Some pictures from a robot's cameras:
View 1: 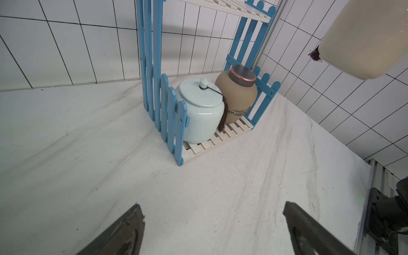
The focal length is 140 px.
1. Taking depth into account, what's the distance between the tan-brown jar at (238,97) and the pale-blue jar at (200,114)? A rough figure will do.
Approx. 5 in
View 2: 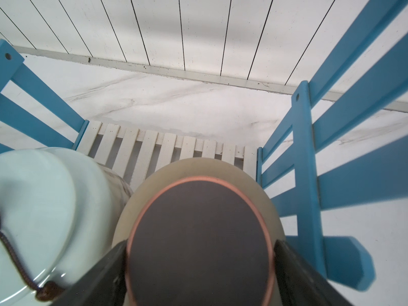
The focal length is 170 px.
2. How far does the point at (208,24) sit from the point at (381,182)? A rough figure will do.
Approx. 12 in
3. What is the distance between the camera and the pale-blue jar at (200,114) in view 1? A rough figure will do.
Approx. 11 in
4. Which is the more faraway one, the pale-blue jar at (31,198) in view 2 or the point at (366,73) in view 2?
The pale-blue jar at (31,198) in view 2
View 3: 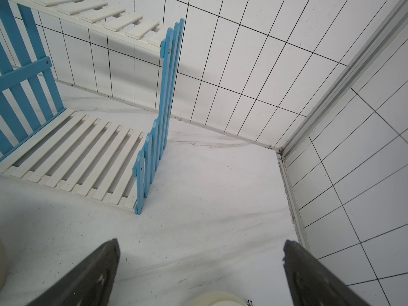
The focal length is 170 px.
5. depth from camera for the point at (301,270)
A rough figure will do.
Approx. 3 in
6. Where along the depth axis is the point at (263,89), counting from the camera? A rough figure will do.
Approx. 21 in
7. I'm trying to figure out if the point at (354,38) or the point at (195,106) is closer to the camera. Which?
The point at (354,38)
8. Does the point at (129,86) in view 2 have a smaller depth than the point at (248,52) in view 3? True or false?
True
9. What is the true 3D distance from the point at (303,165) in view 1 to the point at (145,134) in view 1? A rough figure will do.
Approx. 19 in
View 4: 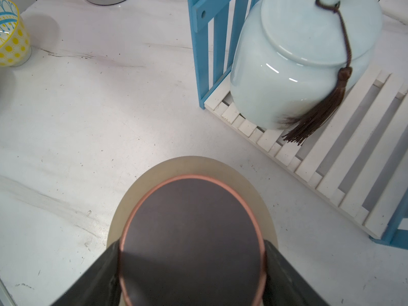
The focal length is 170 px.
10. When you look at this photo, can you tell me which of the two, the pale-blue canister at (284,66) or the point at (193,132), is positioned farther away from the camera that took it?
The point at (193,132)
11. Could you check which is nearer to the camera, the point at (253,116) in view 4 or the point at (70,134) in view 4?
The point at (253,116) in view 4
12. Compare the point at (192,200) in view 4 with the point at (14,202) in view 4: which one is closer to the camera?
The point at (192,200) in view 4
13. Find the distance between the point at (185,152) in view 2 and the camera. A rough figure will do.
Approx. 10 in
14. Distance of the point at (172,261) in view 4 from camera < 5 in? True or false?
True
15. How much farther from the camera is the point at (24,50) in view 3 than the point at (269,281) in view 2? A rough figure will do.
9 in
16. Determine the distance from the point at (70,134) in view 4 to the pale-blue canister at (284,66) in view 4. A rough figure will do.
Approx. 12 in
